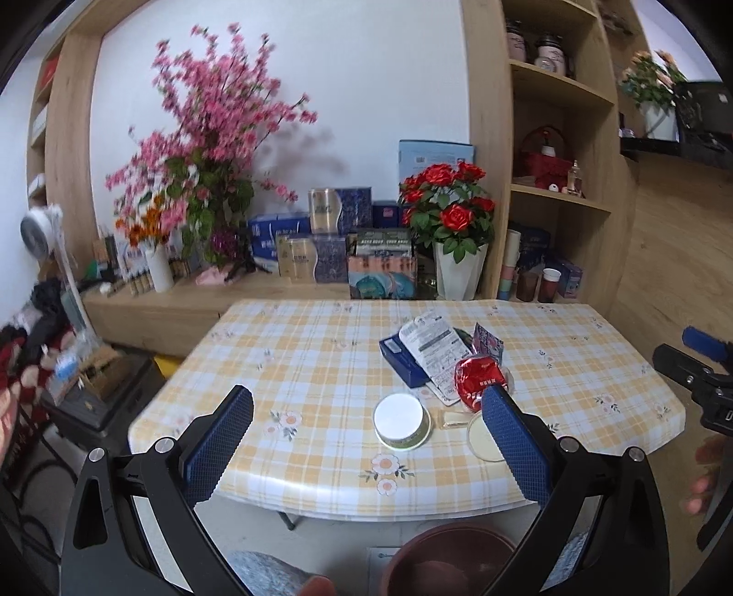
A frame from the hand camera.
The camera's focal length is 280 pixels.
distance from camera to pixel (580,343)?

Approximately 581 mm.

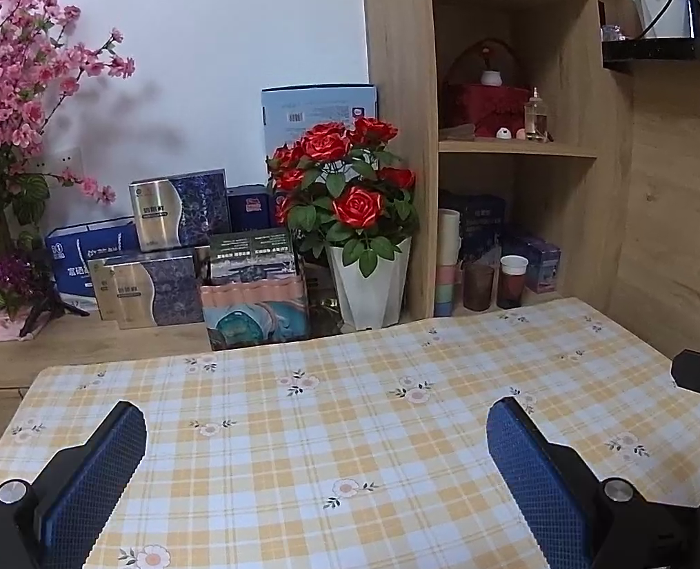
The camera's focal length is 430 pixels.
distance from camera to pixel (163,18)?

Approximately 822 mm.

